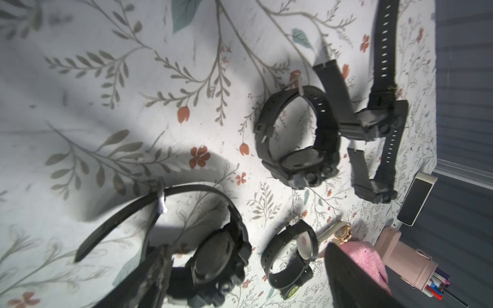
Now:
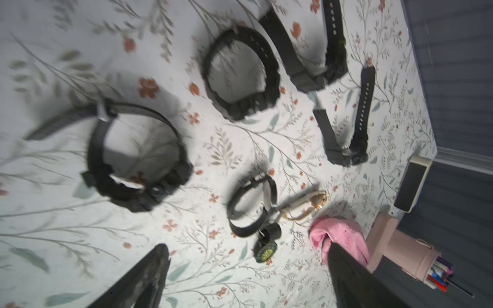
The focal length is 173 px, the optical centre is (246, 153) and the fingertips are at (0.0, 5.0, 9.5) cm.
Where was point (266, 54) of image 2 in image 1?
[323, 109]
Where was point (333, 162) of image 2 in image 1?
[360, 197]
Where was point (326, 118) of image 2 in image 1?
[362, 159]
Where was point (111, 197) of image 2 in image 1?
[170, 297]
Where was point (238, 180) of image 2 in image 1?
[275, 228]
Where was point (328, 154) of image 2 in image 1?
[357, 188]
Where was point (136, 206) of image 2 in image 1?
[198, 303]
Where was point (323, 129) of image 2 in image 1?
[355, 166]
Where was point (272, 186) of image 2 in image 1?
[312, 237]
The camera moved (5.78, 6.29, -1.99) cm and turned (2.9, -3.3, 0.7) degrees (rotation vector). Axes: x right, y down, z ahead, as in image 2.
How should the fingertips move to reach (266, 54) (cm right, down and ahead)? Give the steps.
In image 1: (323, 109)
Lens distortion: small
Without the rotation = (323, 109) rotated by (-2.9, 3.3, -0.7) degrees = (334, 116)
Disparity in x = 334 − 266 = 68 px
Pixels from centre = 334 − 246 = 88 px
Depth = (focal length × move right − pixels from centre × move ahead) ÷ disparity = (173 × 5.78 − 88 × (-1.99)) ÷ 68 = (999.94 − (-175.12)) ÷ 68 = 1175.06 ÷ 68 = 17.3 cm
Right of the camera ≈ 2.0 cm
Down from the camera ≈ -9.3 cm
Offset = (right, down, depth) − fingertips = (2.0, -9.3, 17.3) − (0.0, 5.0, 9.5) = (2.0, -14.3, 7.8) cm
If I closed now, would that point be between the fingertips? no
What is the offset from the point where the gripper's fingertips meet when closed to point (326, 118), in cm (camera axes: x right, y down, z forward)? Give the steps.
In image 1: (362, 159)
Lens distortion: small
Without the rotation = (362, 159) rotated by (-2.9, 3.3, -0.7) degrees = (378, 167)
Disparity in x = 378 − 326 = 52 px
Pixels from centre = 378 − 246 = 132 px
Depth = (focal length × move right − pixels from centre × move ahead) ÷ disparity = (173 × 5.78 − 132 × (-1.99)) ÷ 52 = (999.94 − (-262.68)) ÷ 52 = 1262.62 ÷ 52 = 24.3 cm
Right of the camera ≈ 11.2 cm
Down from the camera ≈ -4.6 cm
Offset = (right, down, depth) − fingertips = (11.2, -4.6, 24.3) − (0.0, 5.0, 9.5) = (11.2, -9.6, 14.8) cm
If I closed now, would that point be between the fingertips? no
